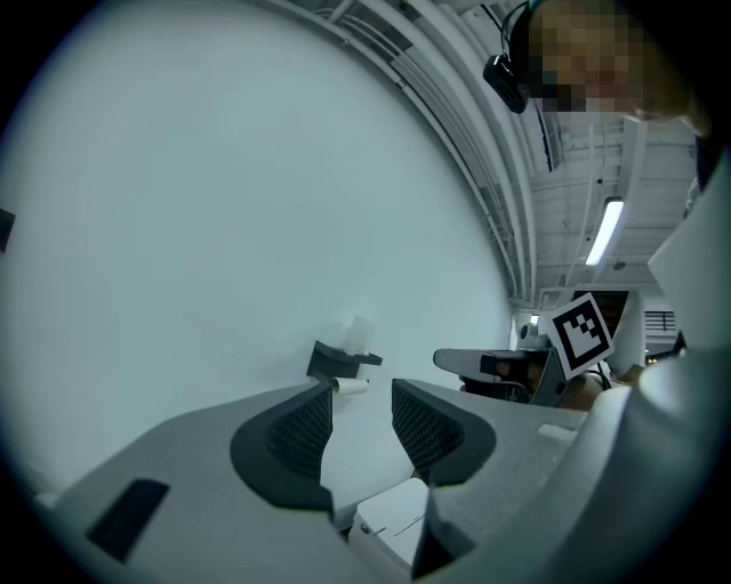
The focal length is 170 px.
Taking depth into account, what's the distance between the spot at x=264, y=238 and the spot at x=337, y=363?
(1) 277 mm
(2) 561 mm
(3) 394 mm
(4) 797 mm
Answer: 3
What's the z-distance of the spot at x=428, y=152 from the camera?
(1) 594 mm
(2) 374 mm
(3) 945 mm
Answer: 3
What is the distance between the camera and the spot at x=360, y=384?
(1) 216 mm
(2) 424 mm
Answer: 2
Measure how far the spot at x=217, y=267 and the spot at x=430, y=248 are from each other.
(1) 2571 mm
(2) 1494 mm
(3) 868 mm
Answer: 3
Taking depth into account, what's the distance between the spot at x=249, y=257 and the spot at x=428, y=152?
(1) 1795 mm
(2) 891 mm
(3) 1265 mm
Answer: 3
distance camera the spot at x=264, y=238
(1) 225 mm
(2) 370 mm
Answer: 2
